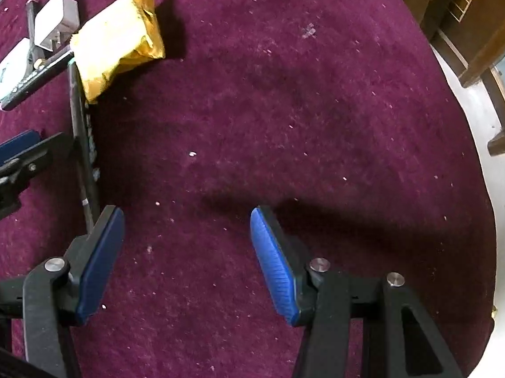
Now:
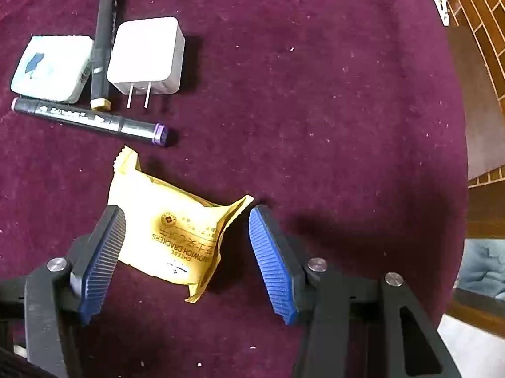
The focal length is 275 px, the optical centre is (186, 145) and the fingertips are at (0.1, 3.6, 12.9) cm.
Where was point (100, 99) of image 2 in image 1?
[38, 60]
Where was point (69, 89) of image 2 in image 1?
[22, 69]
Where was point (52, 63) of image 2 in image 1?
[11, 65]
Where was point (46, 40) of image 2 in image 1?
[5, 59]
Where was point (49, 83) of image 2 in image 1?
[12, 75]
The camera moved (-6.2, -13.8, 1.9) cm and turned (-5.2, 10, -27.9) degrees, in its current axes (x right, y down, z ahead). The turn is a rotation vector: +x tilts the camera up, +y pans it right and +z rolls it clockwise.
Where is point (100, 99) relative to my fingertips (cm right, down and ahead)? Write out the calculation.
Same point in image 1: (38, 60)
Lens distortion: too large to triangulate
Depth by eye ≈ 17.8 cm
Right of the camera ≈ -5.9 cm
Down from the camera ≈ -3.2 cm
Offset = (right, down, depth) - fingertips = (-5.9, -3.2, 17.8) - (0.1, 3.6, 12.9) = (-6.0, -6.8, 4.9) cm
Between the fingers? no
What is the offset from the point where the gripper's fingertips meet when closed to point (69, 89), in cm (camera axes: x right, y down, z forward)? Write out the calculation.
Same point in image 1: (22, 69)
Lens distortion: too large to triangulate
Depth by eye ≈ 18.3 cm
Right of the camera ≈ -8.5 cm
Down from the camera ≈ -4.1 cm
Offset = (right, down, depth) - fingertips = (-8.5, -4.1, 18.3) - (0.1, 3.6, 12.9) = (-8.6, -7.7, 5.4) cm
Between the fingers? no
